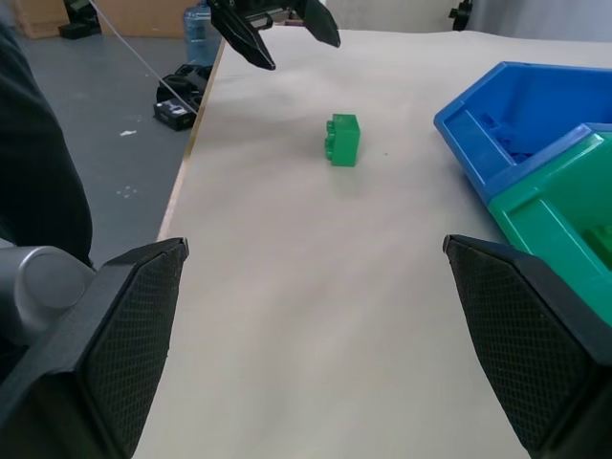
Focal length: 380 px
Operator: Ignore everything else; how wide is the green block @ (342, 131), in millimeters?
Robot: 25 mm
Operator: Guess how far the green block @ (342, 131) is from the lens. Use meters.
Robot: 0.292 m
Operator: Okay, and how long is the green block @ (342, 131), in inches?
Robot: 1.6 in
